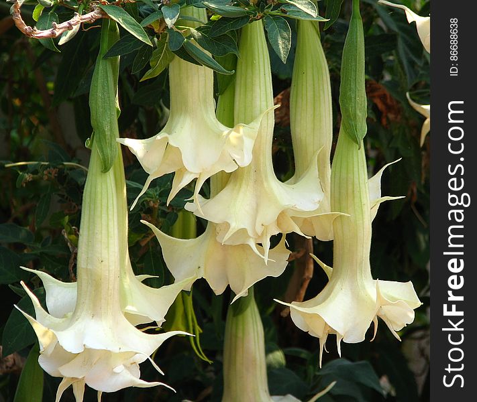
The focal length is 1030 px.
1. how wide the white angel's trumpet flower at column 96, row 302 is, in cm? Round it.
Roughly 14 cm.
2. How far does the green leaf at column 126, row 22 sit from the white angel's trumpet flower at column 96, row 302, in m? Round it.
Roughly 0.25 m.
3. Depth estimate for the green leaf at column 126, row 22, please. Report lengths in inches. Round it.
Roughly 35 in.
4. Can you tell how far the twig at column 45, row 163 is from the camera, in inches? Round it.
Roughly 49 in.
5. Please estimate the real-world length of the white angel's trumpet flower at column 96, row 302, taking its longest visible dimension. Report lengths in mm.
Roughly 227 mm.
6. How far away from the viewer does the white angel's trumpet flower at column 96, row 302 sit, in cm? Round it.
Roughly 92 cm.
